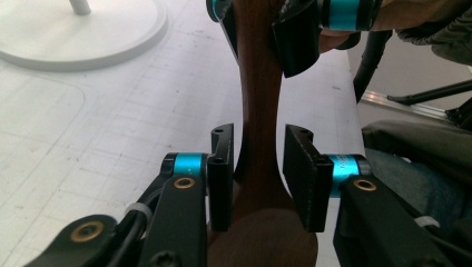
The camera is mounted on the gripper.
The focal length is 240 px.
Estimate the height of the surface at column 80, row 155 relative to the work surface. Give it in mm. 0 mm
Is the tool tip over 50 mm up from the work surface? Yes
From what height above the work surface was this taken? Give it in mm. 185 mm
